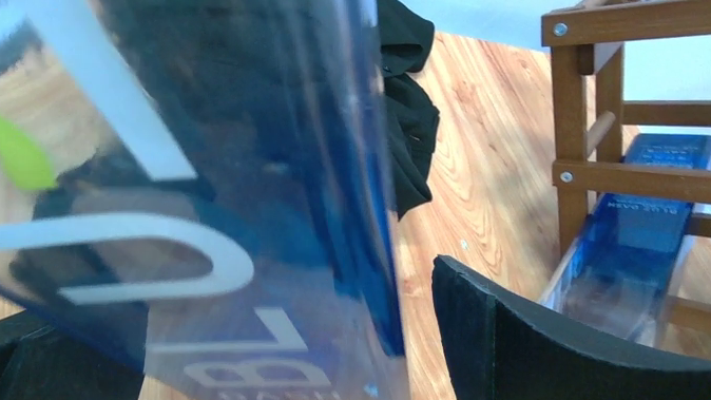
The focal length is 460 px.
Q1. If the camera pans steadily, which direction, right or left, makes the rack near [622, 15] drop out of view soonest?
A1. Left

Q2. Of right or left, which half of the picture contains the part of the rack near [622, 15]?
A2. Right

